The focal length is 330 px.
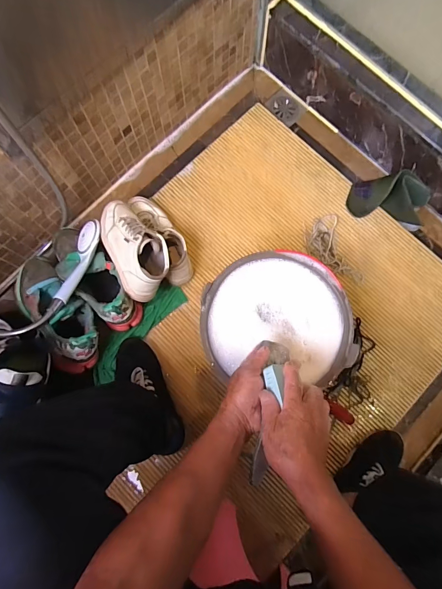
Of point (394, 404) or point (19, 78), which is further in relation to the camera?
point (394, 404)

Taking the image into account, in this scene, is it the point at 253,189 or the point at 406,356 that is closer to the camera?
the point at 406,356

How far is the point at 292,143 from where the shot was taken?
0.916 m

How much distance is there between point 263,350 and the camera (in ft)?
1.788

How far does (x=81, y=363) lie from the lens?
0.705m

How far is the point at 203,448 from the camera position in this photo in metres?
0.431

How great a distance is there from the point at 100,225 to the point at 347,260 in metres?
0.594

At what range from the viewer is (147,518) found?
36.2cm

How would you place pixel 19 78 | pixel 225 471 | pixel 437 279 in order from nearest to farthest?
pixel 225 471
pixel 19 78
pixel 437 279

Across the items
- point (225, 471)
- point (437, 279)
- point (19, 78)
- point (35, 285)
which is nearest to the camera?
point (225, 471)

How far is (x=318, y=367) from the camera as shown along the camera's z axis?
0.621m

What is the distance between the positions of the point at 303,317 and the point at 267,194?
1.289 feet

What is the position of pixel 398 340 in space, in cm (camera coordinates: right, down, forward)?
(43.3, 11.2, 80.2)

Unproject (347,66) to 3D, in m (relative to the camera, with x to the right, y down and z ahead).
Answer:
(0.296, -0.531, 0.799)

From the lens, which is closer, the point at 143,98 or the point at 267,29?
the point at 143,98

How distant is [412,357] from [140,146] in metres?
0.863

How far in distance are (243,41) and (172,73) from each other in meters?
0.256

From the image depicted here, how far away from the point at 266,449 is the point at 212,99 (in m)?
0.926

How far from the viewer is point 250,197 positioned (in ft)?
2.908

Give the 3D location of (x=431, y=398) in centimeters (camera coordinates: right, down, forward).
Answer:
(50.2, 24.9, 77.6)

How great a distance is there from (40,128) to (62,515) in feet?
2.053

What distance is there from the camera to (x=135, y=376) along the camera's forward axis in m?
0.705

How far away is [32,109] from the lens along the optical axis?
1.915 ft
